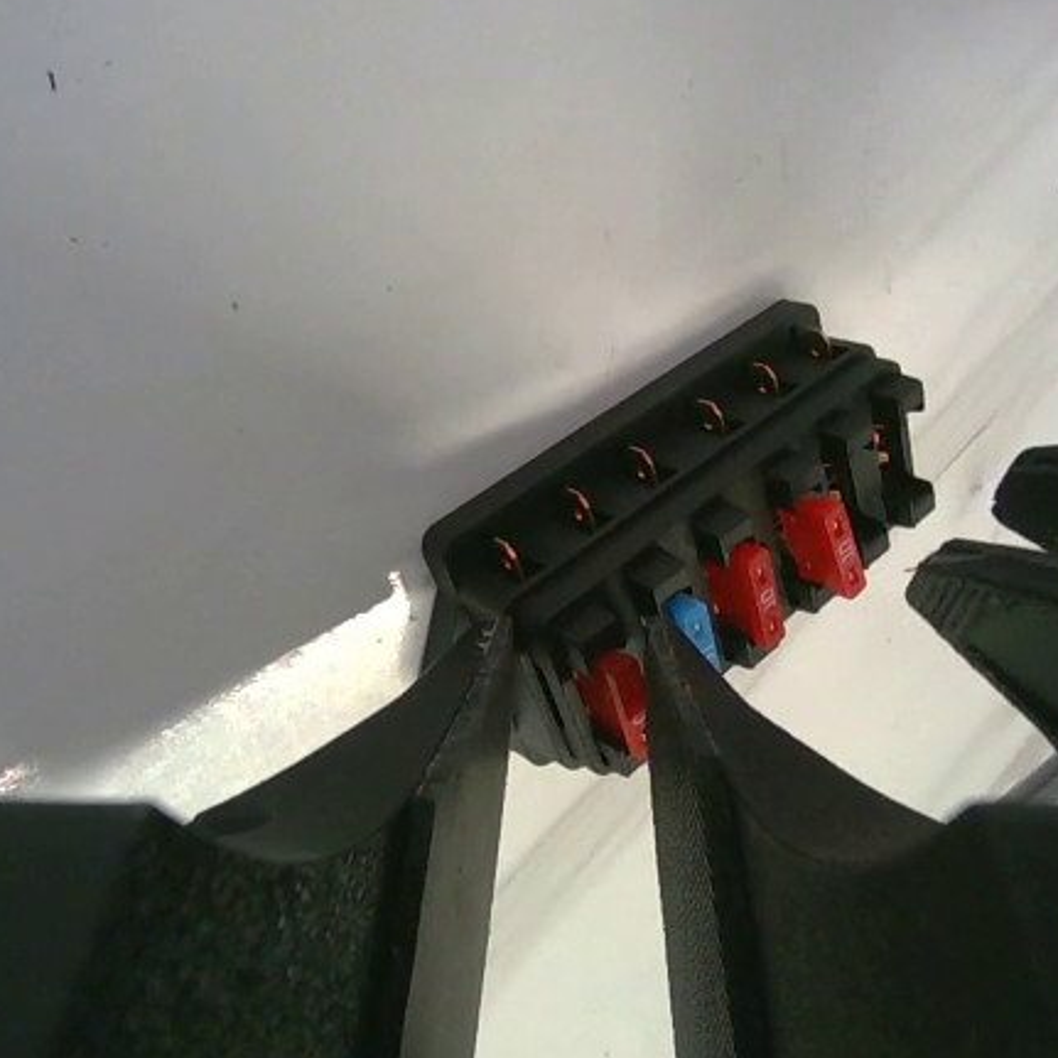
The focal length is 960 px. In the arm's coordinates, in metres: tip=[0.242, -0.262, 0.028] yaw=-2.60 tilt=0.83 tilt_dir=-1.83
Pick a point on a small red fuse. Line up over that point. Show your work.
Small red fuse: pixel (612, 693)
Spot straight below the gripper: (537, 630)
Offset right in the picture ≈ 0.003 m
Offset up in the picture ≈ -0.005 m
Picture right, in the arm's axes = (cos(yaw), sin(yaw)) = (cos(-2.60), sin(-2.60)) = (-0.857, -0.516)
Picture up, in the arm's axes = (-sin(yaw), cos(yaw)) = (0.516, -0.857)
Move = offset right * picture right + offset up * picture up = 0.003 * (-0.857, -0.516) + (-0.005) * (0.516, -0.857) = (-0.005, 0.003) m
Goal = tip + move = (0.242, -0.262) + (-0.005, 0.003) = (0.237, -0.259) m
Distance to move = sqrt((-0.005)^2 + 0.003^2) = 0.006 m
Lined up to begin with (within 0.02 m)? 0.006 < 0.02, so yes
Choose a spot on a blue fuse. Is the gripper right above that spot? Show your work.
Blue fuse: pixel (683, 607)
Spot straight below the gripper: (537, 630)
Offset right in the picture ≈ 0.017 m
Offset up in the picture ≈ 0.004 m
Picture right, in the arm's axes = (cos(yaw), sin(yaw)) = (cos(-2.60), sin(-2.60)) = (-0.857, -0.516)
Picture up, in the arm's axes = (-sin(yaw), cos(yaw)) = (0.516, -0.857)
Move = offset right * picture right + offset up * picture up = 0.017 * (-0.857, -0.516) + 0.004 * (0.516, -0.857) = (-0.013, -0.012) m
Goal = tip + move = (0.242, -0.262) + (-0.013, -0.012) = (0.229, -0.274) m
Distance to move = sqrt((-0.013)^2 + (-0.012)^2) = 0.018 m
Lined up (within 0.02 m)? 0.018 < 0.02, so yes
